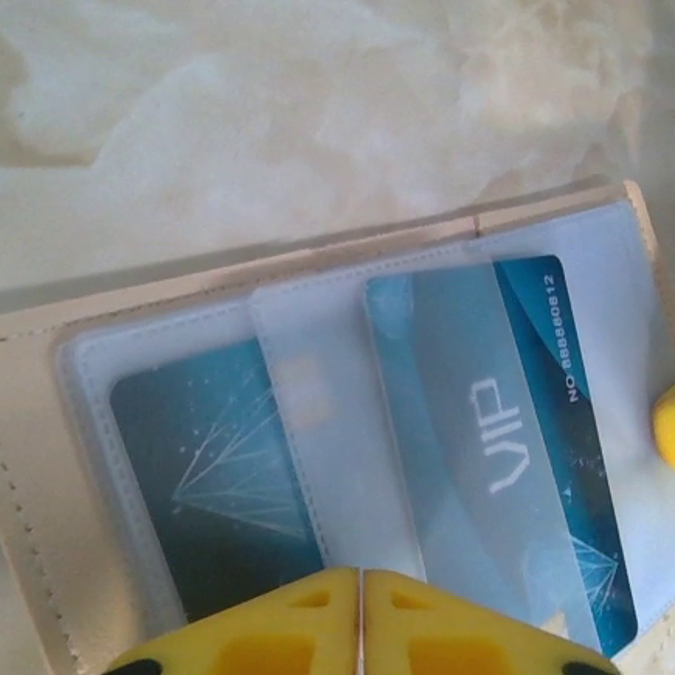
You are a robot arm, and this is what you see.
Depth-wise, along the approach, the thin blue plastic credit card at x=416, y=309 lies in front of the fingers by 3.7 centimeters.
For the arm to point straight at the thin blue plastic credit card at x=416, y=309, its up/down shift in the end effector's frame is 3.4 centimeters up.
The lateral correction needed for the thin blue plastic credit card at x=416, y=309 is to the right.
